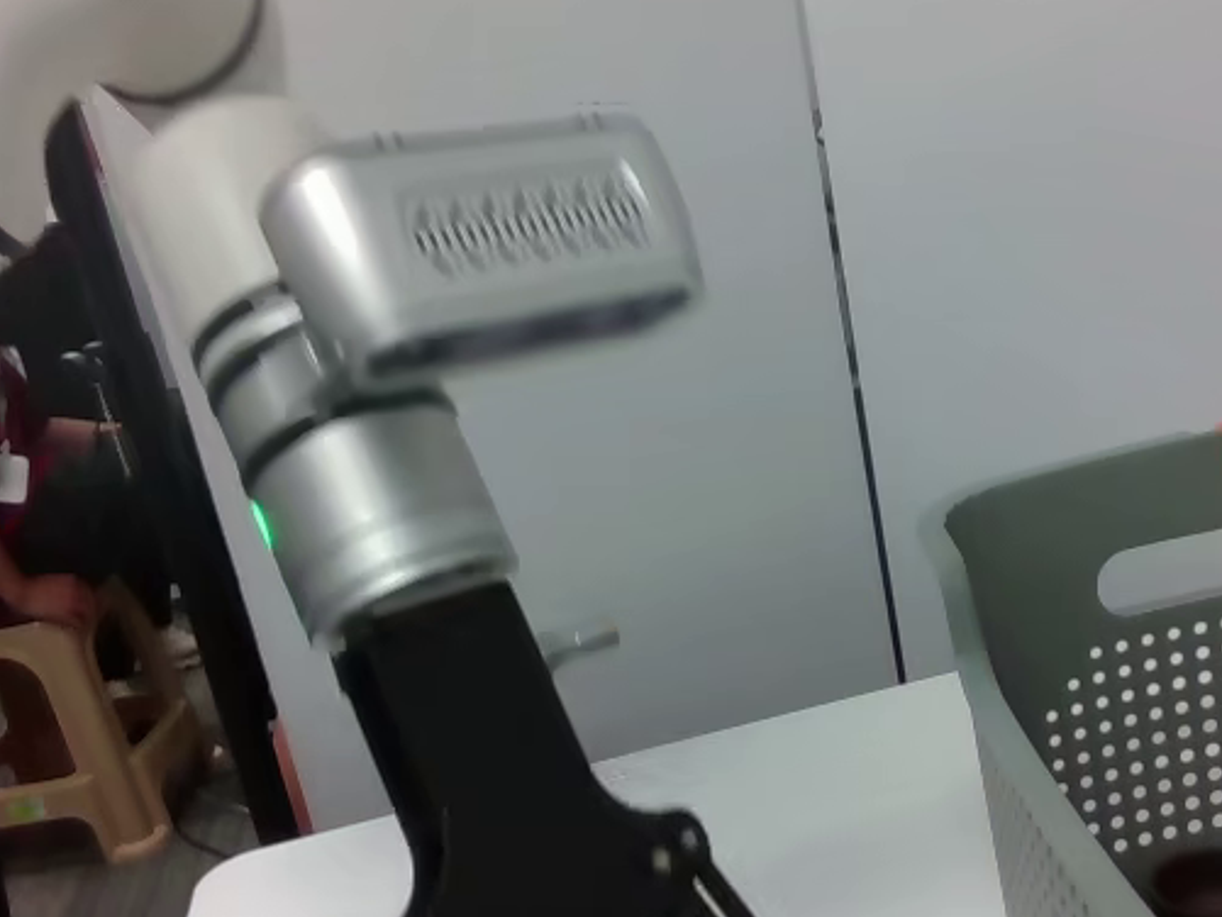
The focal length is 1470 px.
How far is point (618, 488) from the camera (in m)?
0.90
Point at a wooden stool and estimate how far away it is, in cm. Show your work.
Location: (110, 788)
Opposite edges: (39, 624), (128, 859)
Apparent size = sqrt((128 - 39)**2 + (859 - 624)**2) = 251 px
Actual size ~ 44.9 cm
Distance from the camera = focal length * actual size / apparent size = 1470 * 44.9 / 251 = 263.0 cm
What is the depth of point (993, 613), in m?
0.55
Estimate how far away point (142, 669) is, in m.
2.87
